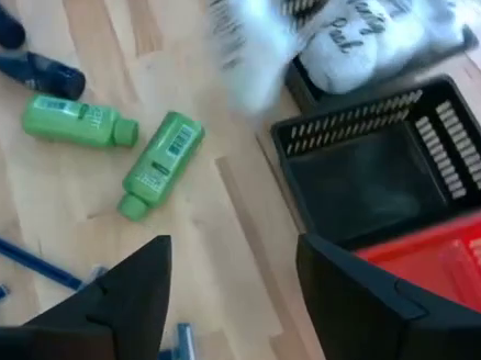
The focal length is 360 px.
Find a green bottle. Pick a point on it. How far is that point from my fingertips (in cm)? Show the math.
Where the fingertips would meet: pixel (242, 255), depth ≈ 10.9 cm
Green bottle: pixel (155, 173), depth ≈ 29.1 cm
Ahead = object depth - fingertip depth = 29.1 - 10.9 = 18.2 cm
Right of the fingertips ≈ -5.3 cm
Down from the fingertips ≈ -3.5 cm
Straight-line distance = √(ahead² + right² + down²) = √(18.2² + (-5.3)² + (-3.5)²) = 19.3 cm
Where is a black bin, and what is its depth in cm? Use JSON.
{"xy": [391, 166], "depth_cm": 31.7}
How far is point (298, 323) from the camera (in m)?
0.283
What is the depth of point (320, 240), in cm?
10.1
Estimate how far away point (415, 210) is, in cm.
30.6
